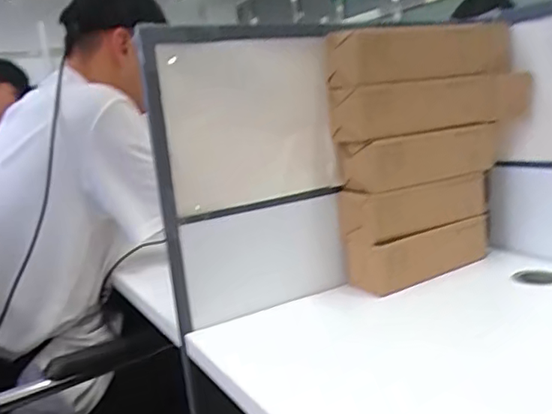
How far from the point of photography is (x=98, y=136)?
883mm

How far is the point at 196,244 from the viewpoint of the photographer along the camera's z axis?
2.236 feet

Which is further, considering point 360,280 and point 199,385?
point 199,385

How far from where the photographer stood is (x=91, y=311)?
3.287 feet

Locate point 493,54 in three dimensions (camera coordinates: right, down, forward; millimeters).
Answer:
(321, -225, 781)

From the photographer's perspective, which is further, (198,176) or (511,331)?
(198,176)

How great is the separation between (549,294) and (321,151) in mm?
346

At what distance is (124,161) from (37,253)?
0.232m

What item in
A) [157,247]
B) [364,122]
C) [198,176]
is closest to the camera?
[364,122]

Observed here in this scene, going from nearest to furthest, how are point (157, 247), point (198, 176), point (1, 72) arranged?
point (198, 176)
point (157, 247)
point (1, 72)

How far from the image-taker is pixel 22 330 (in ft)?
2.980

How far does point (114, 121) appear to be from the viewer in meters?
0.871

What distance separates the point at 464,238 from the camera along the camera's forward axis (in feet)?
2.491

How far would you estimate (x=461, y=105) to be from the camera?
0.723 m

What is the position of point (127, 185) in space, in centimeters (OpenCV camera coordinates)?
(-28.0, -4.0, 99.9)

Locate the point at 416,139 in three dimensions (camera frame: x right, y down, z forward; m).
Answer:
(0.181, -0.086, 0.683)

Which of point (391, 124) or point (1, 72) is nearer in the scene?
point (391, 124)

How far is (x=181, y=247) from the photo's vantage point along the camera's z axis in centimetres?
67.4

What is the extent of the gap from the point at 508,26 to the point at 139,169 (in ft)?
2.128

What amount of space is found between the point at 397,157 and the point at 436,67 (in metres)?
0.163

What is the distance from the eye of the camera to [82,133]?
2.918 ft

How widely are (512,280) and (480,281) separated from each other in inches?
1.64

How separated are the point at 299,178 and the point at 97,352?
0.462m
